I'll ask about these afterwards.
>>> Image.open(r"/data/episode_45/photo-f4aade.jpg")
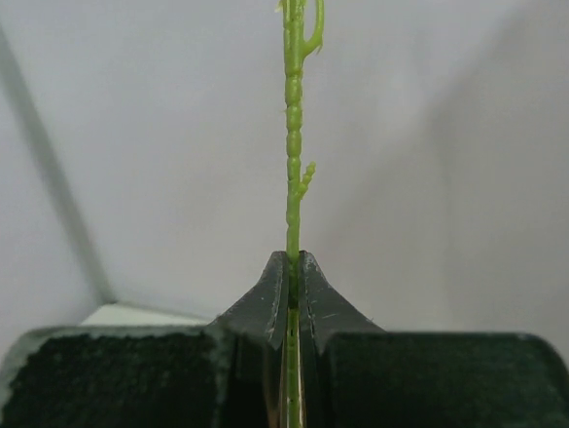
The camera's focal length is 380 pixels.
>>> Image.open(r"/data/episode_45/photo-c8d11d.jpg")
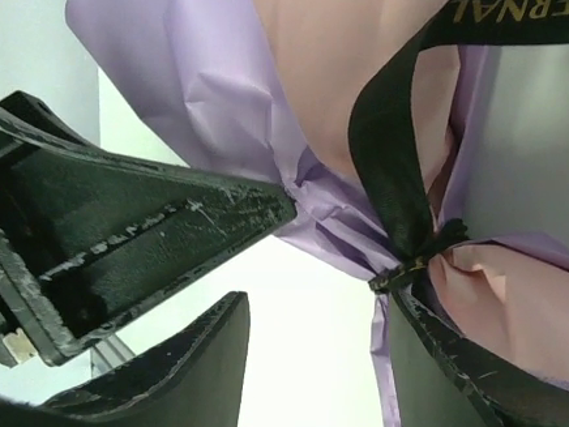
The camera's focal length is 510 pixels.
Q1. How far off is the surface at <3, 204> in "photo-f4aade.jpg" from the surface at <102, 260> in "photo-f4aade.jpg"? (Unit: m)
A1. approx 0.223 metres

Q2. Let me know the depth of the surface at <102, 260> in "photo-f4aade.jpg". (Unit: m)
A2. Somewhere near 0.892 metres.

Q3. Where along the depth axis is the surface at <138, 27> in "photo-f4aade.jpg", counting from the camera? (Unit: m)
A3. It's roughly 0.594 metres from the lens.

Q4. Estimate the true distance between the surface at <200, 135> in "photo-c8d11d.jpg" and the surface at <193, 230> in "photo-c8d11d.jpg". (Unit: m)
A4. That's roughly 0.064 metres.

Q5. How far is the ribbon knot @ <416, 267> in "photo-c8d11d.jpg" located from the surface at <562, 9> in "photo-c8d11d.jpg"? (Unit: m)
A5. About 0.098 metres apart.

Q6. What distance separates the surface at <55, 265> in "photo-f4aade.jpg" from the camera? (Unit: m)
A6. 0.867 metres.

